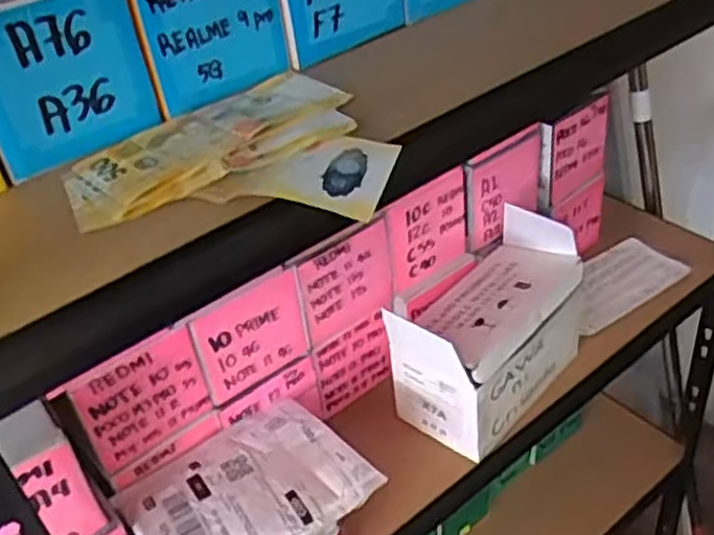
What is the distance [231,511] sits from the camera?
0.581 metres

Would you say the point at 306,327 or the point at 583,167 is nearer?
the point at 306,327

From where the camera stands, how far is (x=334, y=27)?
519 millimetres

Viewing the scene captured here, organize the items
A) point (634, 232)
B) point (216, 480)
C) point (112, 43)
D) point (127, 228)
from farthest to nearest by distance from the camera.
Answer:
point (634, 232) > point (216, 480) > point (112, 43) > point (127, 228)

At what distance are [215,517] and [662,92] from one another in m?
0.869

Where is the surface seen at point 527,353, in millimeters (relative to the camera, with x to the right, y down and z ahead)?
(146, 74, 669)

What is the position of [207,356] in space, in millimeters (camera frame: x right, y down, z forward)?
(-114, 68, 606)

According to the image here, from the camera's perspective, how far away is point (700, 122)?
1.191m

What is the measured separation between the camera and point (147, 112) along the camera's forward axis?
0.471 m

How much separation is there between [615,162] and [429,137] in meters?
0.522

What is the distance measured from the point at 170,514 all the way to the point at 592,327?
0.443 meters

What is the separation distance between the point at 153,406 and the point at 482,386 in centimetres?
25.5

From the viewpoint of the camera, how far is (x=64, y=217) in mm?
412

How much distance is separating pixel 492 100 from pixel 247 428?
0.336m

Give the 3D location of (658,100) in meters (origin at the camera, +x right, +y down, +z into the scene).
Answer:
(0.436, -0.242, 1.121)

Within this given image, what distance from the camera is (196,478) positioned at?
60.8 cm

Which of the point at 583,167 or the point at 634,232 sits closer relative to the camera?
the point at 583,167

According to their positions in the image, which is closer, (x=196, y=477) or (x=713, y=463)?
(x=196, y=477)

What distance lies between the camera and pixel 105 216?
40.6 centimetres

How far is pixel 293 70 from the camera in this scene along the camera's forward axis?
20.33 inches

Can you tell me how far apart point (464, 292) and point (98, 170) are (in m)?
0.368

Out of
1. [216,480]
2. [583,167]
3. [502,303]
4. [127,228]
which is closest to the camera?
[127,228]

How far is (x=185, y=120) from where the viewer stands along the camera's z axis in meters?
0.479
